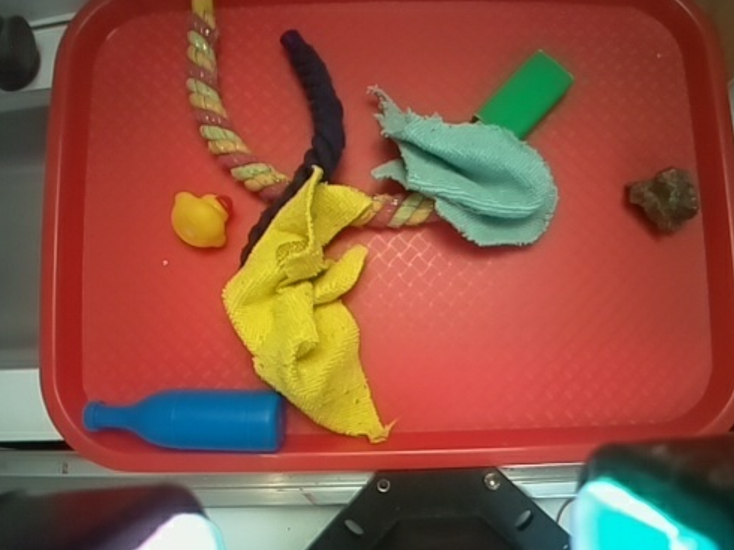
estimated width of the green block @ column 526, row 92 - 0.030 metres.
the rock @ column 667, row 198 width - 0.035 metres.
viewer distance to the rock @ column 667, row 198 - 0.278 metres.
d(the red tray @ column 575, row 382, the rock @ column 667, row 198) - 0.119 metres.
